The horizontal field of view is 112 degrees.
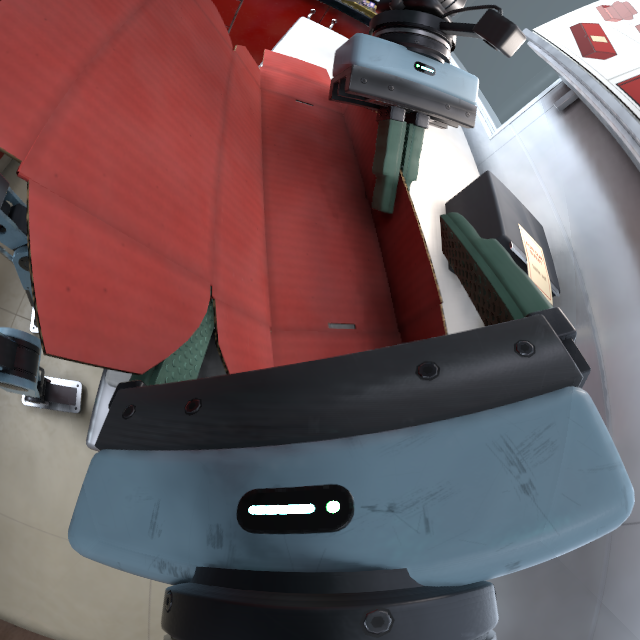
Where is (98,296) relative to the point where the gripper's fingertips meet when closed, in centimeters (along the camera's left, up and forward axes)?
(6.8, -2.2, -6.8)

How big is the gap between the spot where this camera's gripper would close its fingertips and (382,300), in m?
0.107

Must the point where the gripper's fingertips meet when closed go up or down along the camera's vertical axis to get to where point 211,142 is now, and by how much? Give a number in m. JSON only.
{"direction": "up", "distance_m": 0.077}

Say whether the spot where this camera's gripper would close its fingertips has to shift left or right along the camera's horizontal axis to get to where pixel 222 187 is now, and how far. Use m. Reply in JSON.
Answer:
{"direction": "left", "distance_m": 0.058}

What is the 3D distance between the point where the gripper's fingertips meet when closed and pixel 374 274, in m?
0.110

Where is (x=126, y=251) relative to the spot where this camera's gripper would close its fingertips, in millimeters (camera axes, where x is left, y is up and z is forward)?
(69, -6, -52)

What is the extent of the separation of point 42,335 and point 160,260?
0.201 feet

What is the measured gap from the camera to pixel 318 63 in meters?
0.370

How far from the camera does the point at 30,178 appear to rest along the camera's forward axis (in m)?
0.062

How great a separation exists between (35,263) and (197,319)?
7.1cm

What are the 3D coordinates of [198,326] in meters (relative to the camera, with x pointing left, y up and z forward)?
(0.049, -0.003, 0.126)

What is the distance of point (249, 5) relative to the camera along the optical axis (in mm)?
829

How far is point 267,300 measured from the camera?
19.9 cm

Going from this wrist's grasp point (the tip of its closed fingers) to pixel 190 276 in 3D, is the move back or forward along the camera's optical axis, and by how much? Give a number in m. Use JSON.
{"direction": "back", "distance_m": 0.019}

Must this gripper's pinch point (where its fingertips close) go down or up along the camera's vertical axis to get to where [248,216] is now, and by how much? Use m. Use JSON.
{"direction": "up", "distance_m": 0.037}

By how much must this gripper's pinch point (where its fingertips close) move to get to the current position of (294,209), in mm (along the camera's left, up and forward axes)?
(21, 54, 88)

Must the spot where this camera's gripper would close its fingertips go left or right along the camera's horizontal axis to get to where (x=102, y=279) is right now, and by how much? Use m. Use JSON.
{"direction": "left", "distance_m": 0.069}

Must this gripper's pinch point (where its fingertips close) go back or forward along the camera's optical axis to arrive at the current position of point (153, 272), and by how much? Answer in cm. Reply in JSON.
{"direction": "back", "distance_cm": 4.1}

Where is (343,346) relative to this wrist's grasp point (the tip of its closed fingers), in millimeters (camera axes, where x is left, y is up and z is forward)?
(-14, -47, 65)

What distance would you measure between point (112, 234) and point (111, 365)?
0.148 feet
